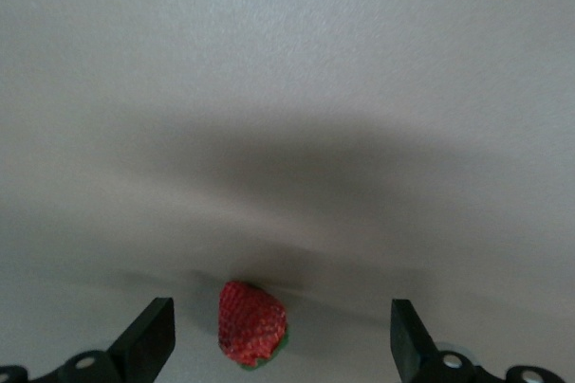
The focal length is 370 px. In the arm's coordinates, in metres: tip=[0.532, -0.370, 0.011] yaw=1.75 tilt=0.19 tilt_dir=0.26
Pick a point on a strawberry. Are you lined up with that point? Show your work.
Strawberry: at (251, 316)
Spot straight below the gripper: (285, 284)
Gap right in the picture ≈ -0.015 m
Gap up in the picture ≈ -0.005 m
Picture right, in the arm's axes = (cos(yaw), sin(yaw)) = (cos(1.75), sin(1.75)) = (-0.178, 0.984)
Picture up, in the arm's axes = (-sin(yaw), cos(yaw)) = (-0.984, -0.178)
Move = gap right × picture right + gap up × picture up = -0.015 × (-0.178, 0.984) + (-0.005) × (-0.984, -0.178) = (0.008, -0.014) m
Target = tip + move = (0.532, -0.370) + (0.008, -0.014) = (0.540, -0.384) m
Distance to move = √(0.008² + (-0.014)²) = 0.016 m
Lined up (within 0.02 m)? 0.016 < 0.02, so yes
